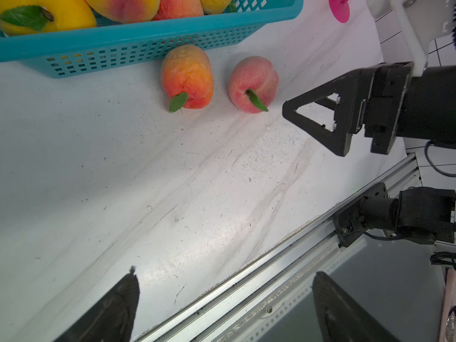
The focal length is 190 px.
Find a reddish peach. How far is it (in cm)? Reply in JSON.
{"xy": [255, 76], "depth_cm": 25.5}
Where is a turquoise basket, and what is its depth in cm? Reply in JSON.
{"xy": [65, 54], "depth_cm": 14.3}
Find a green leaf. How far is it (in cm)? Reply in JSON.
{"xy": [179, 100], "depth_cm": 24.3}
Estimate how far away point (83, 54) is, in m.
0.182
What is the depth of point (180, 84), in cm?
22.4
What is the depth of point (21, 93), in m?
0.204
